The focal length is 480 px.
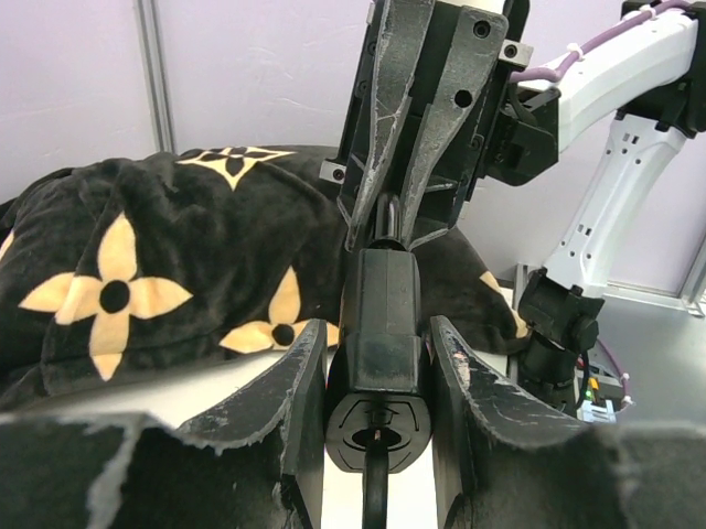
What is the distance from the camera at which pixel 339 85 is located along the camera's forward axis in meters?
0.84

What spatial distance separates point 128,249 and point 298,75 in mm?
475

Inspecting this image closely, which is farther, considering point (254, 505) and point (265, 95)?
point (265, 95)

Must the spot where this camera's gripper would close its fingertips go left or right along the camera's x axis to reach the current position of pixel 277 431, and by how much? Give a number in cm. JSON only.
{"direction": "left", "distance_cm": 2.0}

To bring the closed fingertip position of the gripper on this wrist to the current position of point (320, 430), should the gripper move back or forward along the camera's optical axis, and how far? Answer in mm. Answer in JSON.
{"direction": "back", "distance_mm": 42}

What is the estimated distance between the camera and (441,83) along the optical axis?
0.20m

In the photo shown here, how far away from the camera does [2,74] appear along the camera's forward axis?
683mm

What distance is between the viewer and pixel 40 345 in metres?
0.51

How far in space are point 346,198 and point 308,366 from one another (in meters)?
0.14

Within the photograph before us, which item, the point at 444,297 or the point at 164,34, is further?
the point at 164,34

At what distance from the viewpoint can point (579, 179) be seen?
0.78 metres

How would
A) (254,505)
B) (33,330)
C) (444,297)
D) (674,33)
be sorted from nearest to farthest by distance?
(254,505) < (674,33) < (33,330) < (444,297)

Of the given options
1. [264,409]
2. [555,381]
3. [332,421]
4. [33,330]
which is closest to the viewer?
[264,409]

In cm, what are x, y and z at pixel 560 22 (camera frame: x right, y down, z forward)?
(30.7, -35.8, 67.9)

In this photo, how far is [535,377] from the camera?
584 mm

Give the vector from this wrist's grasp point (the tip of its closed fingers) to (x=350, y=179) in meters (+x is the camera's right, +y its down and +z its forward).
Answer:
(-0.010, -0.062, 0.090)

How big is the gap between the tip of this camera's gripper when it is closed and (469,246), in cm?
53.3

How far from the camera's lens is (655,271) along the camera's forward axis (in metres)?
0.80

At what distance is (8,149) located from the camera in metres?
0.71

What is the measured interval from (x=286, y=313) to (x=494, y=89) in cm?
43.8

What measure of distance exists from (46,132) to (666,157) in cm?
84.6

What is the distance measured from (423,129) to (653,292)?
2.635 feet

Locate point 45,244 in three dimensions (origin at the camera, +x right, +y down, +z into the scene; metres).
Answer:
(-0.334, -0.022, 0.542)

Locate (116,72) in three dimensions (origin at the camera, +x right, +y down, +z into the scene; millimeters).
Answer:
(-409, -335, 856)

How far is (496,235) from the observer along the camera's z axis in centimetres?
86.8

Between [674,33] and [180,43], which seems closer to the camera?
[674,33]

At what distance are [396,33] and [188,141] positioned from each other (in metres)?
0.87
